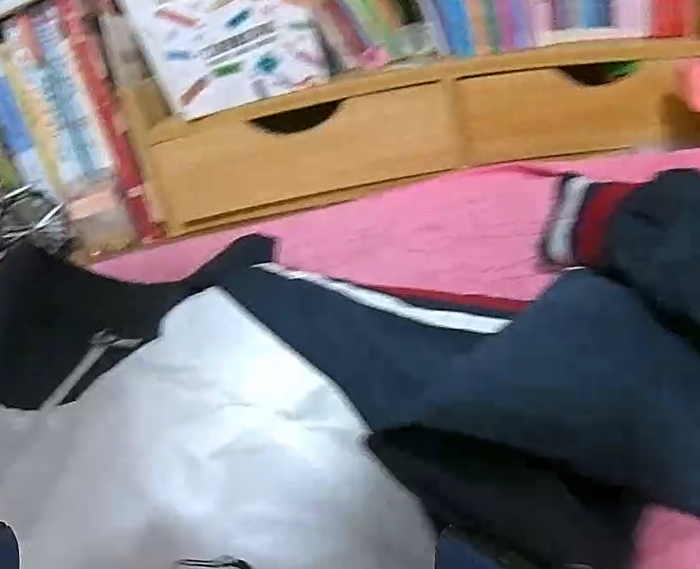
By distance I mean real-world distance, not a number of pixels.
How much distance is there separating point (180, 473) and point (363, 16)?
1.371 ft

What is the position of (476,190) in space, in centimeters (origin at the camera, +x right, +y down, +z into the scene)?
(9.0, -6.6, 45.3)

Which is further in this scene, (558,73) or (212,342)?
(558,73)

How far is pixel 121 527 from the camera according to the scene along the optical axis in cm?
20.5

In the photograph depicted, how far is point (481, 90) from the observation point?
0.47 metres

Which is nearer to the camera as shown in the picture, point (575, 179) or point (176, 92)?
point (575, 179)

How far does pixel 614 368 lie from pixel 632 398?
0.040ft

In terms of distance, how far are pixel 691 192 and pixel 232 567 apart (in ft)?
0.75

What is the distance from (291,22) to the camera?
46.3 centimetres

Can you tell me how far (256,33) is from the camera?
1.517ft

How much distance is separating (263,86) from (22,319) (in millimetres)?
253

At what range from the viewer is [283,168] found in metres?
0.49

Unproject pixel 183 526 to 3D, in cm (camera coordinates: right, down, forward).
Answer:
(-5.4, 8.0, 20.1)

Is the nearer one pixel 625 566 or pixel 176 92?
pixel 625 566

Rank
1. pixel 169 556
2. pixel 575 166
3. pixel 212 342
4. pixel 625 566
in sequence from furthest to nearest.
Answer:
1. pixel 575 166
2. pixel 212 342
3. pixel 169 556
4. pixel 625 566

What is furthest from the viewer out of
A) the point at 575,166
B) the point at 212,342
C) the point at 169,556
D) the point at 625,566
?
the point at 575,166

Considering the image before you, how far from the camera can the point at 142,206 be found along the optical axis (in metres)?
0.51

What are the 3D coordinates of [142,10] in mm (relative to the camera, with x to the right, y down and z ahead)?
(-163, -237, 498)

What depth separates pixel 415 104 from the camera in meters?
0.47

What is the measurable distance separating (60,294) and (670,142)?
456mm

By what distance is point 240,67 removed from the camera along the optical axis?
46.9 cm

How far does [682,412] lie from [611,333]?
3.7 cm

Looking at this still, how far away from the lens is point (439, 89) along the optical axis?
472mm
